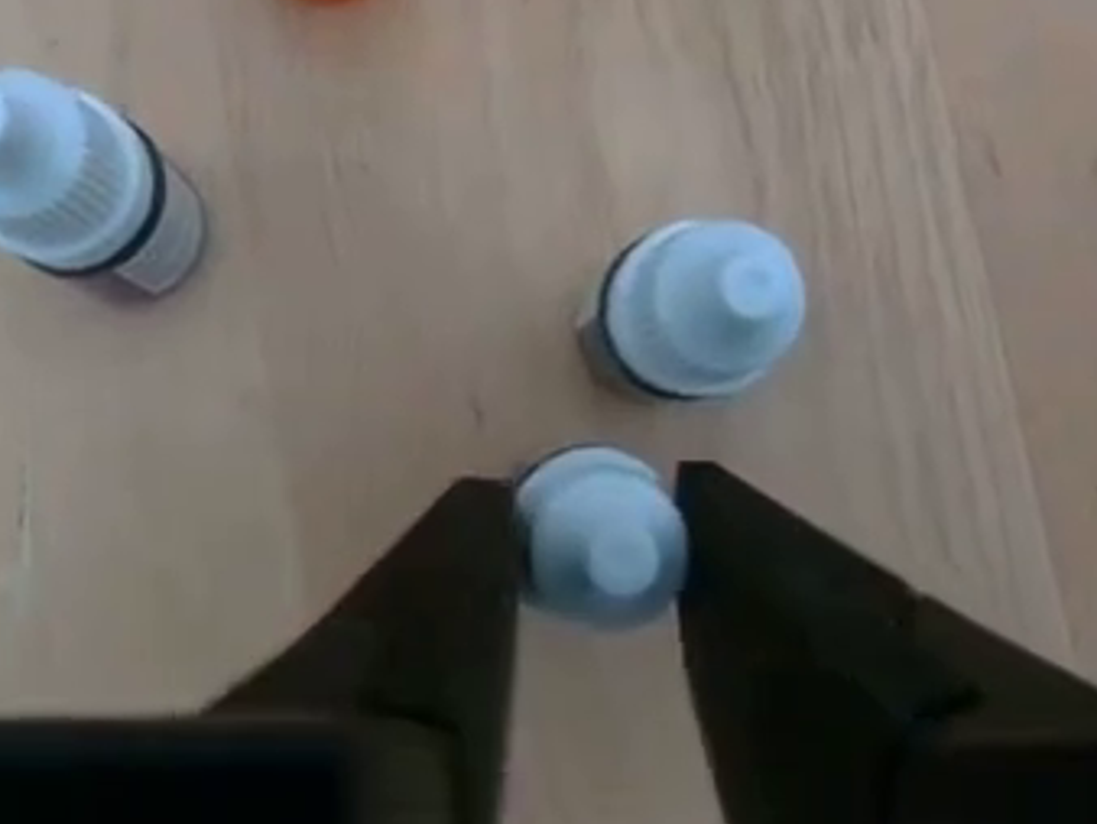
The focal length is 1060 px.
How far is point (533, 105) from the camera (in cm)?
13.5
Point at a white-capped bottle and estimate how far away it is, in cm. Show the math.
Position in the image: (73, 193)
Edge pixels: (30, 259), (103, 104)
Apparent size = sqrt((103 - 30)^2 + (259 - 104)^2) = 171 px
True size: about 1.6 cm
Distance from the camera = focal length * true size / apparent size = 1060 * 1.6 / 171 = 9.9 cm
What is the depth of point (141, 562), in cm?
12.7
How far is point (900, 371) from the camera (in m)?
0.131
